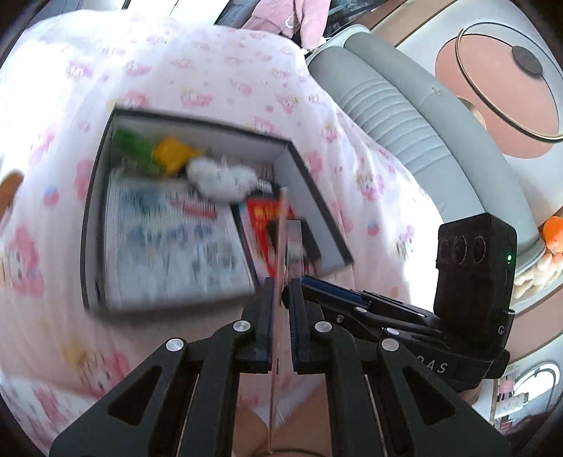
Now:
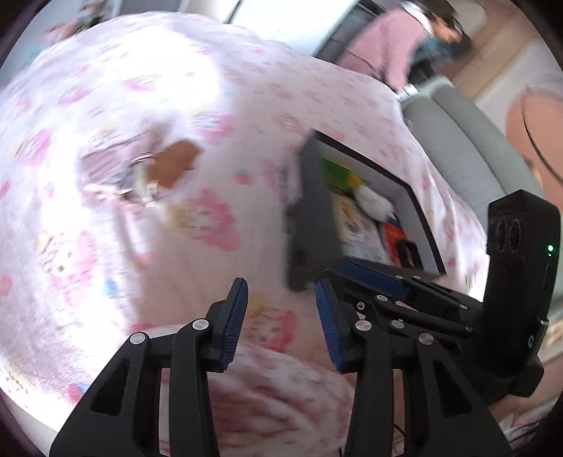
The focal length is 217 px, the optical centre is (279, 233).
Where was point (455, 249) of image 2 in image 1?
[377, 209]
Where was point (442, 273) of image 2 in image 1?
[349, 262]
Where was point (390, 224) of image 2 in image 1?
[259, 200]
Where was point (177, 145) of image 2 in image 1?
[3, 182]
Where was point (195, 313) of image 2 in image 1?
[33, 369]
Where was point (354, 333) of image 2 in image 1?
on the gripper
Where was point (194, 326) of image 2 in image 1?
on the gripper
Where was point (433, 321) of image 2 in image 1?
on the gripper
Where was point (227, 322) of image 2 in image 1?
on the gripper
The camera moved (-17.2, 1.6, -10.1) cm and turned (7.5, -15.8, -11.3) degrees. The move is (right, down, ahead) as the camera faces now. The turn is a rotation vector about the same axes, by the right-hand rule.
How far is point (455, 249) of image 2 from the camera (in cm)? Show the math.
Match in image 1: (377, 209)
Lens distortion: too large to triangulate
Estimated depth ≈ 47.9 cm
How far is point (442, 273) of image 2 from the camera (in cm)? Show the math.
Match in image 1: (349, 262)
Lens distortion: too large to triangulate
Estimated depth ≈ 33.6 cm
